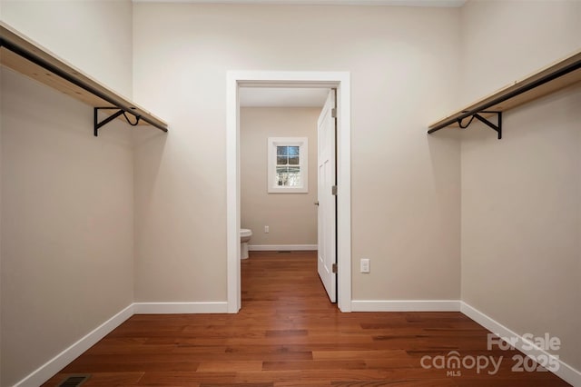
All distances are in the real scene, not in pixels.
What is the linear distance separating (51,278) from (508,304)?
104 inches

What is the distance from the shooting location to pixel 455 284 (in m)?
2.12

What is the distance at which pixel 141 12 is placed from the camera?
6.79 feet

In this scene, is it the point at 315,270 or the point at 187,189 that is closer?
the point at 187,189

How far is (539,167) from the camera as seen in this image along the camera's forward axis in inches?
57.2

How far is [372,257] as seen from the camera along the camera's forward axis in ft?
6.95

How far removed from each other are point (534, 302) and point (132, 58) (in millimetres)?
3163

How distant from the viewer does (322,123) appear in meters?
2.79

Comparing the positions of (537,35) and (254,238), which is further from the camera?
(254,238)

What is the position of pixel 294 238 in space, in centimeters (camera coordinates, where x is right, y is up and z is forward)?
(7, -77, 449)

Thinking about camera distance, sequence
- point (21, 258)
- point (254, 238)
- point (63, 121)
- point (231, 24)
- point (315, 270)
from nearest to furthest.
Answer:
point (21, 258)
point (63, 121)
point (231, 24)
point (315, 270)
point (254, 238)

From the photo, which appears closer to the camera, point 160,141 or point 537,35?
point 537,35

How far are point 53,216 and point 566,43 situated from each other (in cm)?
278

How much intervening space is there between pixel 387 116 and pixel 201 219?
67.0 inches

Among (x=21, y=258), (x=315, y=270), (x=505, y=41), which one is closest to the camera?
(x=21, y=258)

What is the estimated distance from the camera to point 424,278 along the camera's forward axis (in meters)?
2.12

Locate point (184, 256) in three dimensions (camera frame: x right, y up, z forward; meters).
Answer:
(-0.84, -0.50, 2.09)

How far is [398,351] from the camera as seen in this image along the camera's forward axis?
1.57m

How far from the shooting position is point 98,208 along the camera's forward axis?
168 centimetres

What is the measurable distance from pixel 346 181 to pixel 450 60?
1289mm

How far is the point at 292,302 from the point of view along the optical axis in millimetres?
2291

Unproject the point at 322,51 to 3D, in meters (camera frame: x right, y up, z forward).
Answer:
(0.26, 1.14, 2.11)

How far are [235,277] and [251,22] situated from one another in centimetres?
204
